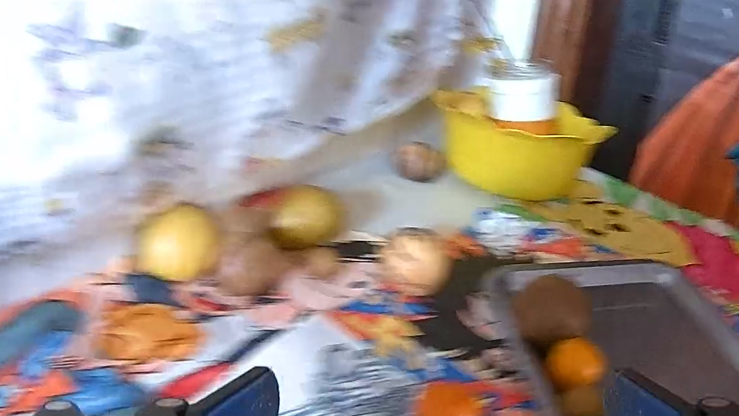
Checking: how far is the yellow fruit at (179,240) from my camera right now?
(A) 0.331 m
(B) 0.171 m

(A) 0.331 m

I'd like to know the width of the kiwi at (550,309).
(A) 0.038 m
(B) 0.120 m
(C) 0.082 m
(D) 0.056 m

(D) 0.056 m

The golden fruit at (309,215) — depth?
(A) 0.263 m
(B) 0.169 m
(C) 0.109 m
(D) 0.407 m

(D) 0.407 m

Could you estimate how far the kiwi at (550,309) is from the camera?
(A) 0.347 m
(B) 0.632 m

(A) 0.347 m

